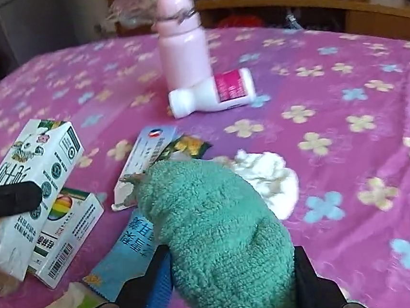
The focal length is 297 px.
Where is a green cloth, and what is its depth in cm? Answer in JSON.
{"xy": [225, 246], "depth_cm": 10.5}
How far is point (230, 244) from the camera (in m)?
0.10
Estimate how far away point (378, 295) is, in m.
0.19
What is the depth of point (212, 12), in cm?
133.1
